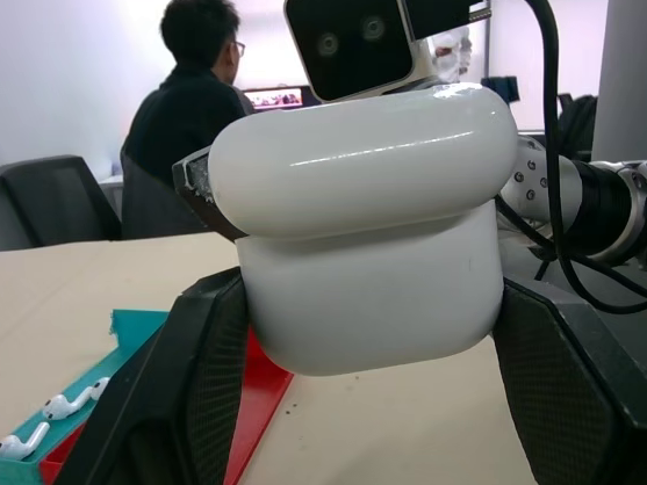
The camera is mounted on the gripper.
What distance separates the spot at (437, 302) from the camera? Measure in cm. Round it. The depth is 8 cm.
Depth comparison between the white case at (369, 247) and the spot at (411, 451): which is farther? My answer is the spot at (411, 451).
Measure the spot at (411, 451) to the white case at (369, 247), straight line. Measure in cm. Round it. Roughly 23 cm in a straight line.
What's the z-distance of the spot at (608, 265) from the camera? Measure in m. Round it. I'd estimate 0.27 m.
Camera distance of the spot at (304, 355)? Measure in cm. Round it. Somewhere near 9 cm.
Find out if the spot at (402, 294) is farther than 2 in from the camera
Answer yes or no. Yes.
